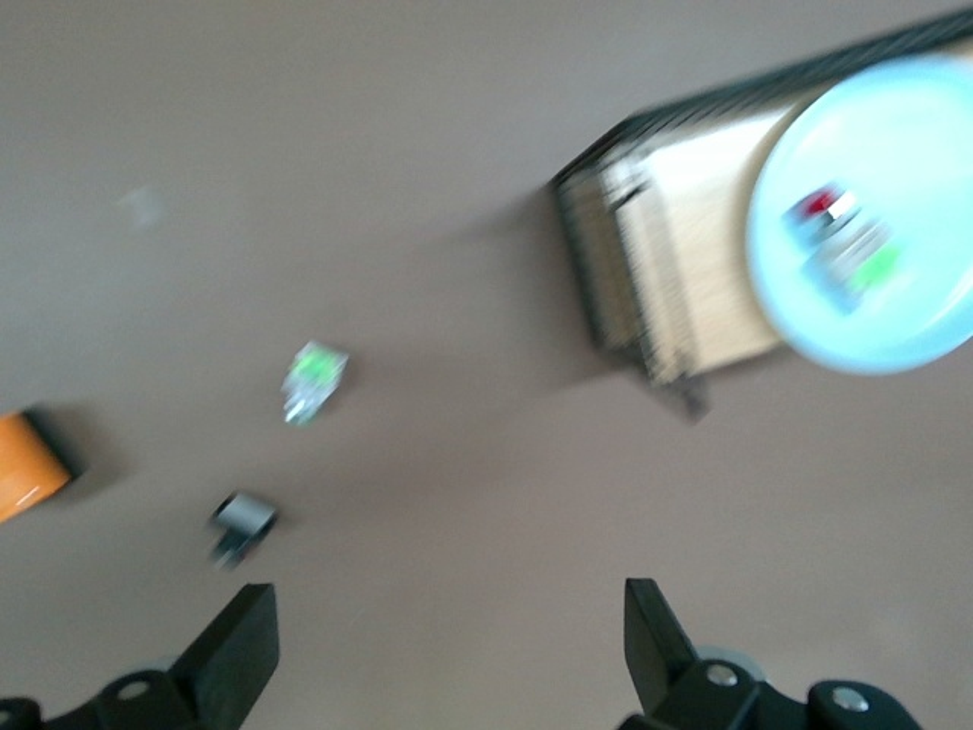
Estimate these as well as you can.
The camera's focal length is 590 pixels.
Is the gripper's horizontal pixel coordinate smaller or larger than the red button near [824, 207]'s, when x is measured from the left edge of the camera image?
smaller
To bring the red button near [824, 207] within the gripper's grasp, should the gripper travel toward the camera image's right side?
yes
